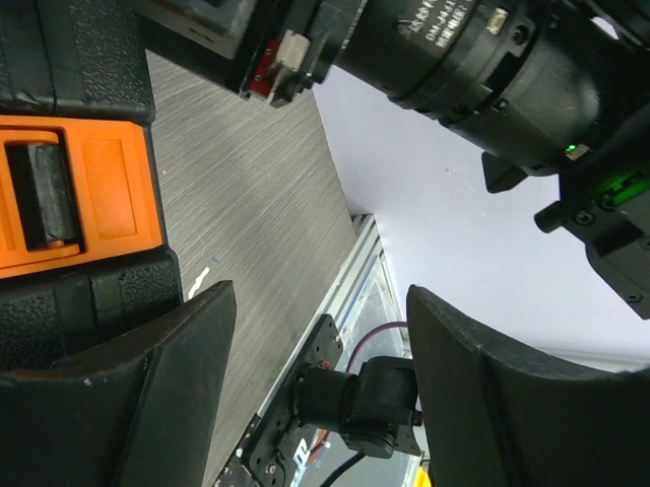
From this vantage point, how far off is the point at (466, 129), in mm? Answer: 148
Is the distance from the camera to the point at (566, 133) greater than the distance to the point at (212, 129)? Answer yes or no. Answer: no
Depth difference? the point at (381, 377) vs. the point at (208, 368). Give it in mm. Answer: 269
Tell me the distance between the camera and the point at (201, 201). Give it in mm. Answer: 331
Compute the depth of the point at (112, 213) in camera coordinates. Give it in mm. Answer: 103
